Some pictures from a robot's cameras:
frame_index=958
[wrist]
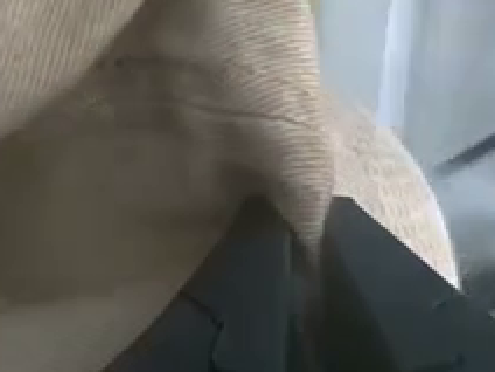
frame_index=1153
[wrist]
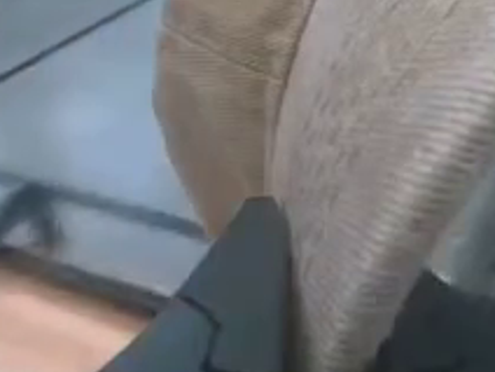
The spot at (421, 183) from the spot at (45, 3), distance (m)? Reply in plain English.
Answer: The distance separating the spot at (421, 183) and the spot at (45, 3) is roughly 4.47 m.
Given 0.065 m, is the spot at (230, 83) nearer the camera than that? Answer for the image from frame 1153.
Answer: no
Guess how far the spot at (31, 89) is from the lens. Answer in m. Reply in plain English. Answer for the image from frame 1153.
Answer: The image puts the spot at (31, 89) at a depth of 3.28 m.
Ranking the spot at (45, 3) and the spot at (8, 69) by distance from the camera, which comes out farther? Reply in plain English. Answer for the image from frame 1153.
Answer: Of the spot at (45, 3) and the spot at (8, 69), the one sitting further away is the spot at (45, 3).
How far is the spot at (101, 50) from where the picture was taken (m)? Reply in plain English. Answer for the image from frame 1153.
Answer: The spot at (101, 50) is at a depth of 3.60 m.
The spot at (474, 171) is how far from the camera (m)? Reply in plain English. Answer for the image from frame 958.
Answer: Relative to the camera, the spot at (474, 171) sits at a depth of 2.80 m.
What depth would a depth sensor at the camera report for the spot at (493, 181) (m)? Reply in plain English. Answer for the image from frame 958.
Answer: The distance between the lens and the spot at (493, 181) is 2.94 m.
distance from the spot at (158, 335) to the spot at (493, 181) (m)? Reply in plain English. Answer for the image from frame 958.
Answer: The Euclidean distance from the spot at (158, 335) to the spot at (493, 181) measures 3.03 m.
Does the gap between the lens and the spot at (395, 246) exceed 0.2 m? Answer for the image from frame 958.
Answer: no
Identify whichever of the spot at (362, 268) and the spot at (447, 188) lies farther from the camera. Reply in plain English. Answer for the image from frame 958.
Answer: Given the spot at (362, 268) and the spot at (447, 188), the farther one from the lens is the spot at (447, 188).
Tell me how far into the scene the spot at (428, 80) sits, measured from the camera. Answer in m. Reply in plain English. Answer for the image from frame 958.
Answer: The distance between the lens and the spot at (428, 80) is 2.34 m.
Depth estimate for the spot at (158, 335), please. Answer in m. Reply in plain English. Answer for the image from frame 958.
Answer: The camera is separated from the spot at (158, 335) by 0.07 m.
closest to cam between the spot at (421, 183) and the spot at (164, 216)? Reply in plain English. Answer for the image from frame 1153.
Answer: Measured from the camera, the closer of the spot at (421, 183) and the spot at (164, 216) is the spot at (421, 183).
